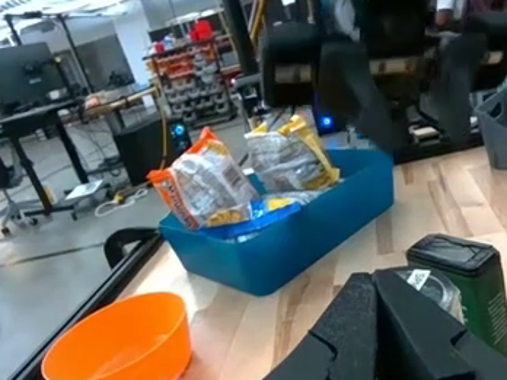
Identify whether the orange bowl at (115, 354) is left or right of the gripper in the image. Left for the orange bowl.
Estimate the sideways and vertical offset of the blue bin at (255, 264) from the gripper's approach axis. In the tool frame, pointing the fingers straight at the blue bin at (255, 264) calls for a shift of 8.1 cm to the left and 15.5 cm down.
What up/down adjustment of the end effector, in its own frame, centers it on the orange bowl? Target offset 21.9 cm down.
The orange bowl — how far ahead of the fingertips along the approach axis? 26.3 cm.
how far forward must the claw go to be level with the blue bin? The blue bin is 32.2 cm ahead.
